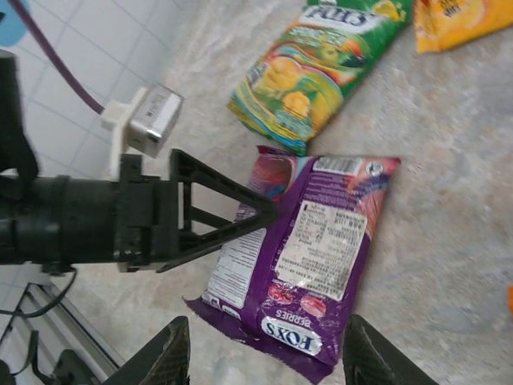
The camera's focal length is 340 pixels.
**If the gripper wants to steer clear of the green packet at (289, 95), which way should it move laterally?**
left

**Hey, quick one: is the purple packet at (279, 296) or the orange packet at (446, 24) farther from the gripper's fingertips?**
orange packet

**Would the gripper fingertips undershoot the green packet at (289, 95) given a forward move of 53 centimetres? Answer yes or no.**
No.

